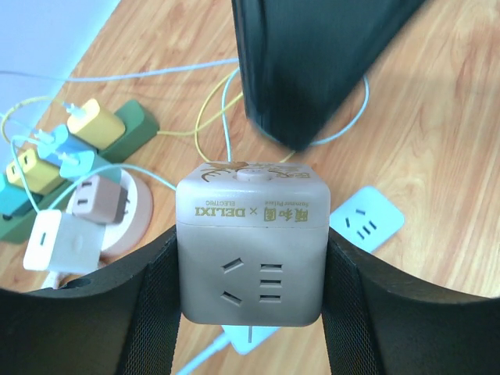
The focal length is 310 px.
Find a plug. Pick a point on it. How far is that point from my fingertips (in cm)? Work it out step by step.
Where the fingertips would meet: pixel (252, 231), depth ≈ 14.9 cm
Plug: pixel (65, 242), depth ≈ 27.9 cm
Forward = object depth − fingertip depth = 27.9 − 14.9 = 13.0 cm
Right of the fingertips ≈ -17.4 cm
Down from the fingertips ≈ 2.8 cm
Straight-line distance = √(forward² + right² + down²) = √(13.0² + (-17.4)² + 2.8²) = 21.9 cm
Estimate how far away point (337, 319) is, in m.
0.109
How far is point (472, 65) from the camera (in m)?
0.291
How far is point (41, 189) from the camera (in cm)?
35.4
